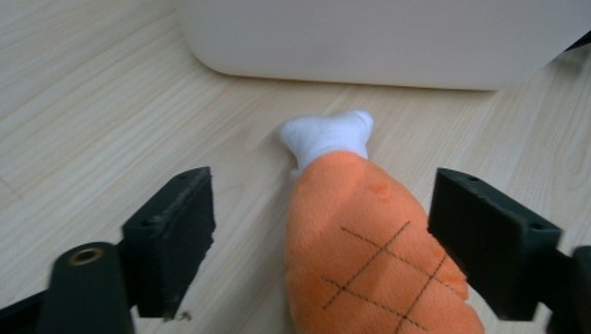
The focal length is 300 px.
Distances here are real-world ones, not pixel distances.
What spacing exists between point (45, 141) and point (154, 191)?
70 mm

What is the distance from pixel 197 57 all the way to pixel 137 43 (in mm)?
42

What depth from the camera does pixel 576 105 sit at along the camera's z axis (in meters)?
0.23

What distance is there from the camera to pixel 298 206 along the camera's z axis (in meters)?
0.14

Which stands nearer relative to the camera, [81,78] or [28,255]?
[28,255]

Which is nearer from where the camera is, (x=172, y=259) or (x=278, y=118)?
(x=172, y=259)

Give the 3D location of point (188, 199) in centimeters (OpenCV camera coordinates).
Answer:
(-2.8, 0.8, 7.8)

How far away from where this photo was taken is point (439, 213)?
0.299ft

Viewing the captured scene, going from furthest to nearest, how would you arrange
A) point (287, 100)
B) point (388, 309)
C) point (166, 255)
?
1. point (287, 100)
2. point (388, 309)
3. point (166, 255)

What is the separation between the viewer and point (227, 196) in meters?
0.17

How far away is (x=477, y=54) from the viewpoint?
0.18 m

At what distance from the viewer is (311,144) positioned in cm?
15.8

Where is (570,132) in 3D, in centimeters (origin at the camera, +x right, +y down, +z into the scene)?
(20.1, -2.5, 21.9)

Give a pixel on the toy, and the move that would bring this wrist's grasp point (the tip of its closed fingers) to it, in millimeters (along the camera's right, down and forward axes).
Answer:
(370, 235), offset (21, 21, 9)

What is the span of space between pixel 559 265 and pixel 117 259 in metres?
0.09

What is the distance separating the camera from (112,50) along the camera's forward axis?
20.2 cm

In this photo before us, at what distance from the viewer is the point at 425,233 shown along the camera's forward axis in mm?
125

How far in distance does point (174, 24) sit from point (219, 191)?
0.441 ft
